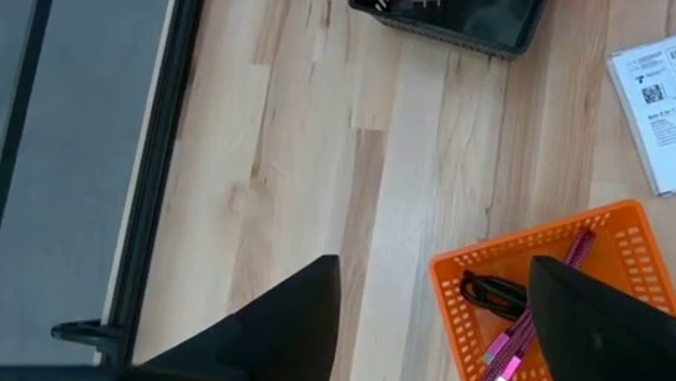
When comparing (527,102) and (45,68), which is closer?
(527,102)

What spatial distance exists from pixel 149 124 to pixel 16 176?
1.672 metres

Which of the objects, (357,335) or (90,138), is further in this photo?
(90,138)

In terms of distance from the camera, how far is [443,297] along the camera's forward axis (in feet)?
1.125

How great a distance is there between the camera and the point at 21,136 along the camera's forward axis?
1.899 m

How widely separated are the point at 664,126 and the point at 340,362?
1.078 feet

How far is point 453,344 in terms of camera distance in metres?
0.332

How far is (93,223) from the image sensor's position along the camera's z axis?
1.712 meters

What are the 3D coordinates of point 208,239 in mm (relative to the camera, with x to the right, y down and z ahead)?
(-124, 49, 485)

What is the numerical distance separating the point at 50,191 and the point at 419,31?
5.785ft

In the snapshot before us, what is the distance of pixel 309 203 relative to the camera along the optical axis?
1.486 feet

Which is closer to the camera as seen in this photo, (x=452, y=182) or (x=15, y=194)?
(x=452, y=182)

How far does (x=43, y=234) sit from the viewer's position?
70.35 inches

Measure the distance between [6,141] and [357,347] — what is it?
6.484 ft

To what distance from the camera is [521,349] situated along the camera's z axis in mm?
323

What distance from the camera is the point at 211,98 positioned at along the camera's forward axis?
0.510 m

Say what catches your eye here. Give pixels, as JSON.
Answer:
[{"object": "black cord", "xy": [496, 293]}]

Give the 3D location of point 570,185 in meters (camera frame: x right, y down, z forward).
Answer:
(0.190, -0.004, 0.372)
